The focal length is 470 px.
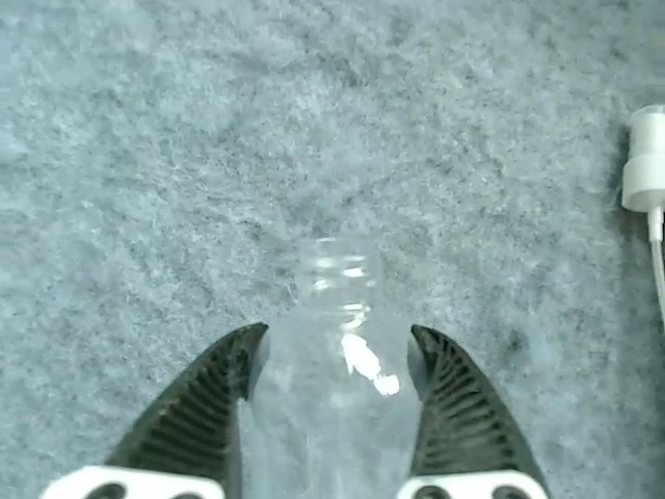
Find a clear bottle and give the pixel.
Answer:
(333, 292)

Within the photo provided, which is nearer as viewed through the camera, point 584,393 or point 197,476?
point 197,476

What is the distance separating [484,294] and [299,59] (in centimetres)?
12.0

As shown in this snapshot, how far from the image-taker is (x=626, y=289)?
18.8 centimetres

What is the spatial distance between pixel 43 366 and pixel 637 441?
21.5cm

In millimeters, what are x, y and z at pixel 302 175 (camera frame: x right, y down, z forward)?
(-16, -29, 183)

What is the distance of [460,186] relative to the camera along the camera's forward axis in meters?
0.190

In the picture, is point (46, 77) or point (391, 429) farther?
point (46, 77)

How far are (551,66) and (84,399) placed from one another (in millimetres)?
226

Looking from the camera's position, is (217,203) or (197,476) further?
(217,203)

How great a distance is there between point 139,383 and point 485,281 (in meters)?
0.131

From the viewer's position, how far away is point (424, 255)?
0.182 meters

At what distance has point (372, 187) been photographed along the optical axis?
0.185m

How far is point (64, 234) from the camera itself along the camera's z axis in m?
0.167

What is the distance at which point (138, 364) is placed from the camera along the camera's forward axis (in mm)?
161

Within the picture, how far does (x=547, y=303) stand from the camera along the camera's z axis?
0.183 meters

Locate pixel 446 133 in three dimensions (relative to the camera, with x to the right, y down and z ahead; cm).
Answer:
(4.2, -4.8, 19.4)

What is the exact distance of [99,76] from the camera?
0.181 meters
